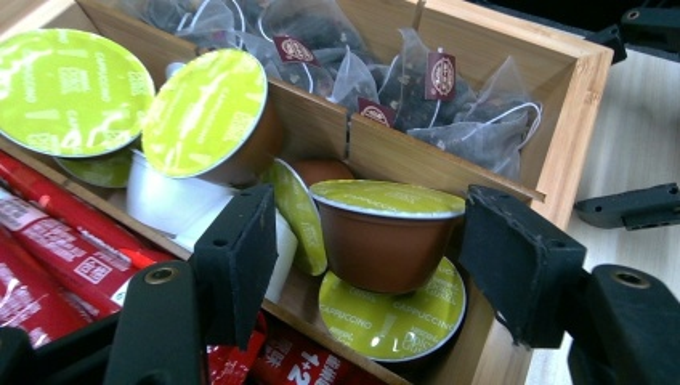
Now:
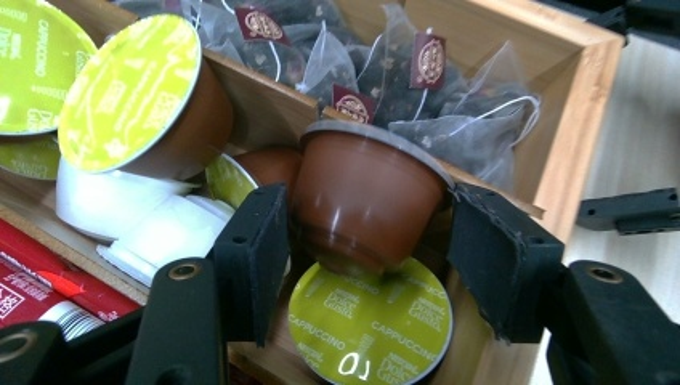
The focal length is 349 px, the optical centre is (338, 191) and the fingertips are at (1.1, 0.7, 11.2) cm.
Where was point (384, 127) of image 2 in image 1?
[403, 134]
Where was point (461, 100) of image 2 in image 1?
[470, 109]
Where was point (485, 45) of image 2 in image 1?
[489, 61]
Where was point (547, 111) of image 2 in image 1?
[548, 115]
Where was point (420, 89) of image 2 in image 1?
[434, 100]
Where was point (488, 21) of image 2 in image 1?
[490, 40]
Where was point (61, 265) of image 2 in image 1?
[138, 244]
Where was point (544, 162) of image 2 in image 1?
[545, 156]
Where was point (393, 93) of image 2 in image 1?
[410, 105]
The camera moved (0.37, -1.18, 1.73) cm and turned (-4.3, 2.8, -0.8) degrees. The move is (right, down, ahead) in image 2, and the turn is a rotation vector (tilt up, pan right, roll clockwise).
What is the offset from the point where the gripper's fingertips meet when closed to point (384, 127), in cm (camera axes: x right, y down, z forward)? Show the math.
In image 1: (403, 134)
Lens distortion: small
Corrected for the turn = (403, 134) rotated by (4.3, -2.8, 0.8) degrees = (387, 108)
Disparity in y = 108 - 127 = -19 px
Pixels from centre = 108 - 191 = -83 px
Depth = (focal length * move down - pixels from centre * move ahead) / disparity = (349 * (-1.18) - (-83) * 1.73) / (-19) = (-411.82 - (-143.59)) / (-19) = -268.23 / (-19) = 14.1 cm
Right of the camera = (x - centre x) * depth / focal length = (384 - 338) * 14.1 / 349 = 1.9 cm
Down from the camera = (y - centre y) * depth / focal length = (127 - 191) * 14.1 / 349 = -2.6 cm
From the fingertips = (right, down, depth) - fingertips = (1.9, -2.6, 14.1) - (1.1, 0.7, 11.2) = (0.8, -3.3, 2.9) cm
If I closed now, would that point be between the fingertips? no
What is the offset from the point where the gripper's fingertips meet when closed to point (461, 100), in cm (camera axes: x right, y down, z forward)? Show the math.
In image 1: (470, 109)
Lens distortion: small
Corrected for the turn = (470, 109) rotated by (4.3, -2.8, 0.8) degrees = (455, 84)
Disparity in y = 84 - 100 = -16 px
Pixels from centre = 84 - 191 = -107 px
Depth = (focal length * move down - pixels from centre * move ahead) / disparity = (349 * (-1.18) - (-107) * 1.73) / (-16) = (-411.82 - (-185.11)) / (-16) = -226.71 / (-16) = 14.2 cm
Right of the camera = (x - centre x) * depth / focal length = (461 - 338) * 14.2 / 349 = 5.0 cm
Down from the camera = (y - centre y) * depth / focal length = (100 - 191) * 14.2 / 349 = -3.7 cm
From the fingertips = (right, down, depth) - fingertips = (5.0, -3.7, 14.2) - (1.1, 0.7, 11.2) = (3.9, -4.4, 3.0) cm
If I closed now, would that point be between the fingertips? no
